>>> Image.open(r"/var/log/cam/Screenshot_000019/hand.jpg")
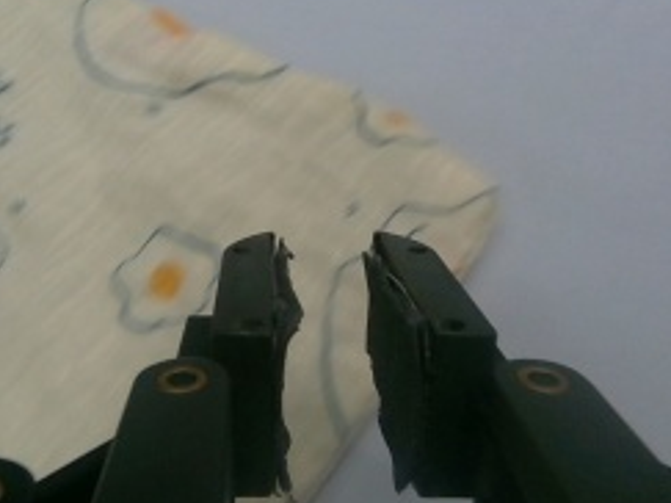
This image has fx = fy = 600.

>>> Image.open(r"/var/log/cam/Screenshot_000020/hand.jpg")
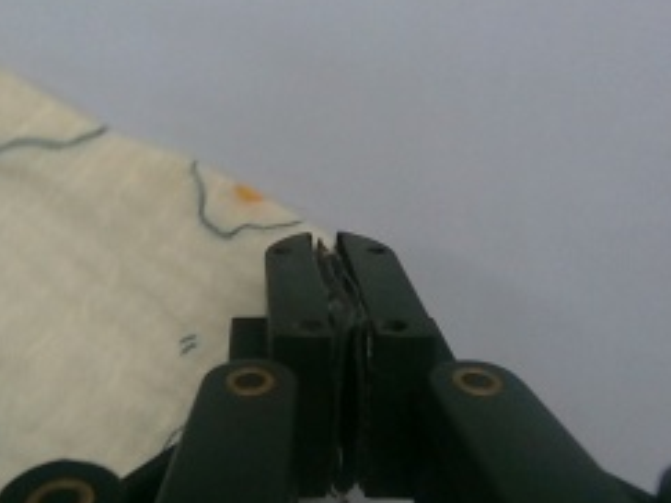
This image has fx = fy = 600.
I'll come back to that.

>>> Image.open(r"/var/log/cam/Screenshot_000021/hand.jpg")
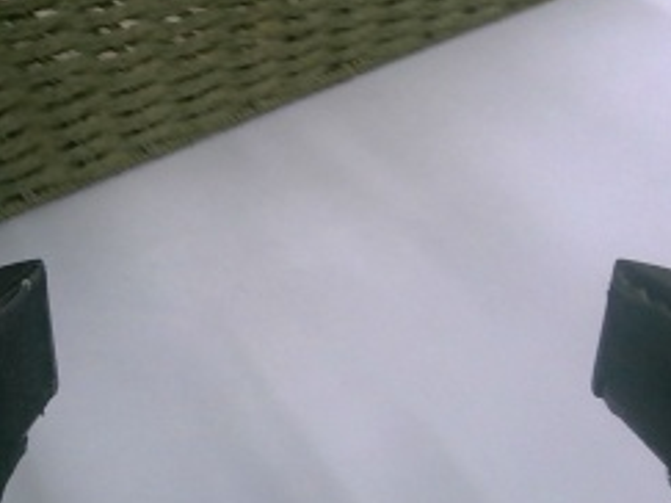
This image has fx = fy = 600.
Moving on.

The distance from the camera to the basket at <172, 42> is 22 cm.
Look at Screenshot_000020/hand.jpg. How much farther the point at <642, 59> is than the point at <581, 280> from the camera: 3 cm.
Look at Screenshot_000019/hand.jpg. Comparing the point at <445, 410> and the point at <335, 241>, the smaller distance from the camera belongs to the point at <445, 410>.
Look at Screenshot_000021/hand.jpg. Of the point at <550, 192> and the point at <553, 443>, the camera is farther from the point at <550, 192>.
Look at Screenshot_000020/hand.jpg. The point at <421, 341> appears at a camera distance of 8 cm.
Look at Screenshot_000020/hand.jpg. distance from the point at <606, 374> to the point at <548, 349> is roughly 1 cm
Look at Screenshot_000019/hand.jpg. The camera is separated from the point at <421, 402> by 8 cm.
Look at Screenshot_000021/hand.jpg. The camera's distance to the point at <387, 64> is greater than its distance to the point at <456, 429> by 10 cm.
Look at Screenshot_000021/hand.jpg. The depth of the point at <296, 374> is 21 cm.
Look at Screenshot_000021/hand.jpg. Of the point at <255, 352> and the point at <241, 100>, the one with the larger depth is the point at <241, 100>.
